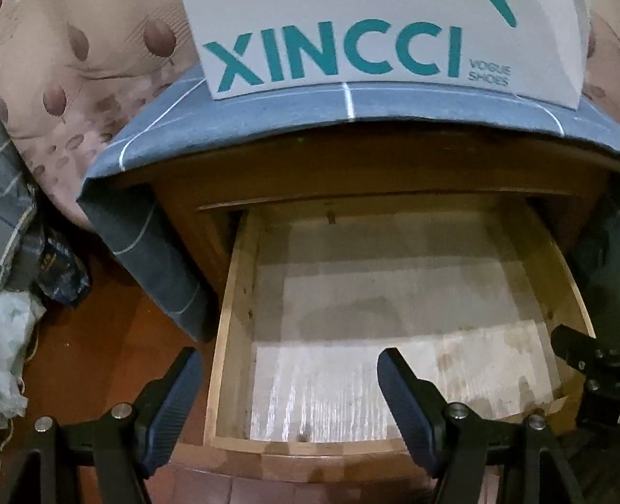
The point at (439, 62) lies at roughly 148 millimeters from the camera.
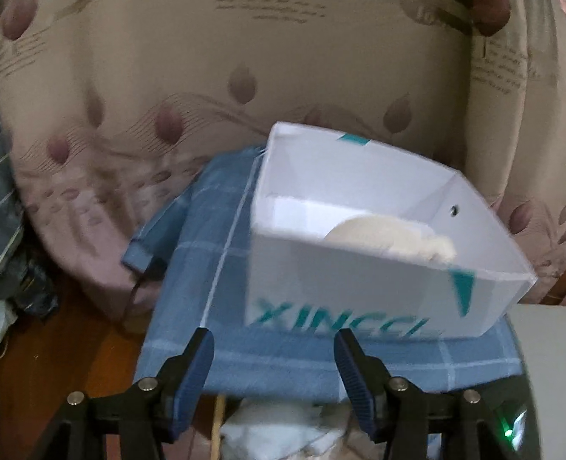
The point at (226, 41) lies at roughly 365 millimeters from the camera.
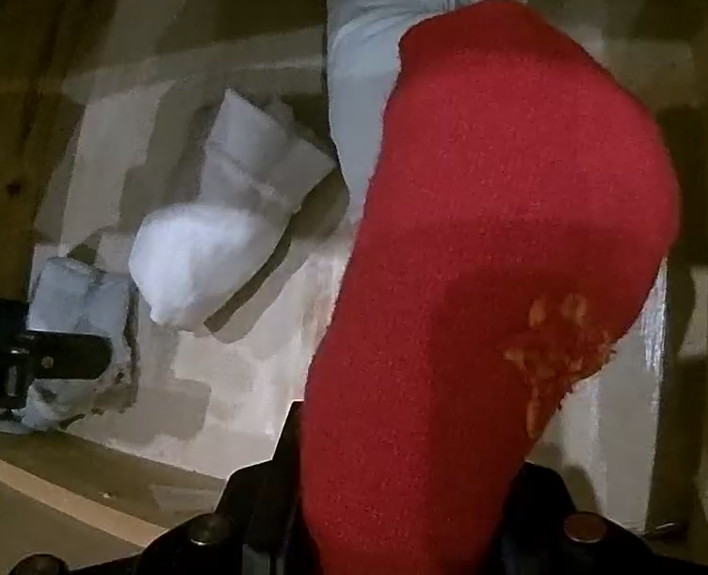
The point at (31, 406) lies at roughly 245 millimeters from the camera.
